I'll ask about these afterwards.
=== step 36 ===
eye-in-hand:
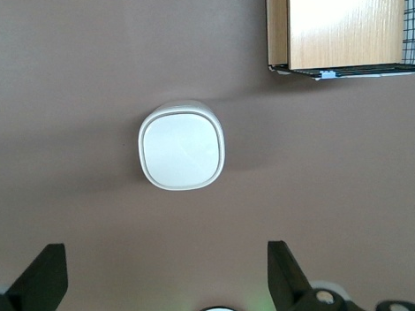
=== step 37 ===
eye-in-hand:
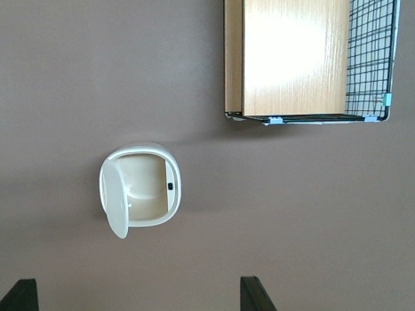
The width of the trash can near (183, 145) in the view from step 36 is 13.5 cm.
